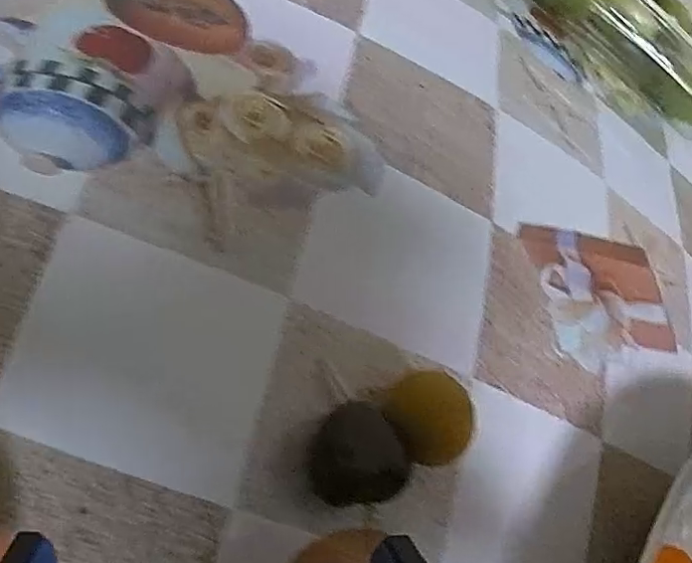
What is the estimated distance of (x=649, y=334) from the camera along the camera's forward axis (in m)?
0.25

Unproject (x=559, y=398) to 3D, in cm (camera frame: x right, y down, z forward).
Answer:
(7.8, 3.9, 20.8)

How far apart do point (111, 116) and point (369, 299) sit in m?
0.09

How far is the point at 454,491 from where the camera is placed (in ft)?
0.57

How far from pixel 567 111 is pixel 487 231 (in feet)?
0.35

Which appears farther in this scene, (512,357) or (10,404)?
(512,357)

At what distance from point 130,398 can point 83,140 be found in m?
0.08

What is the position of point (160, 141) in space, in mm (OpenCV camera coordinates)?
(-53, -43, 172)

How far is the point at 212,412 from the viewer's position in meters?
0.15

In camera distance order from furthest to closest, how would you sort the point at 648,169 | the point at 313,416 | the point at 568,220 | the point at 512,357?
the point at 648,169, the point at 568,220, the point at 512,357, the point at 313,416

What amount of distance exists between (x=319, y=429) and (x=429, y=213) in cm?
9.1

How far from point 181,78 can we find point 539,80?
176 mm

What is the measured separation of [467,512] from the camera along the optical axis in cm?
17.4

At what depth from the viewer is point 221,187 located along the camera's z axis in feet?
0.58

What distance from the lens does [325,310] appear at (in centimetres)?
17.6

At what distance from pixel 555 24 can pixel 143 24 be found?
9.30 inches

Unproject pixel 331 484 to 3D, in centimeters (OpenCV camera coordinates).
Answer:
(-0.3, 4.8, 14.1)

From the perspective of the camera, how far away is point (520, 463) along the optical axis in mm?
190

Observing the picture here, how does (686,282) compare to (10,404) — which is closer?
(10,404)

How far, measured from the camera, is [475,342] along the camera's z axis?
0.20 meters

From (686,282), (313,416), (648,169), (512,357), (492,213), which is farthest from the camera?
(648,169)

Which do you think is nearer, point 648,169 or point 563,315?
point 563,315

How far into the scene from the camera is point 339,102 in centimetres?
21.0
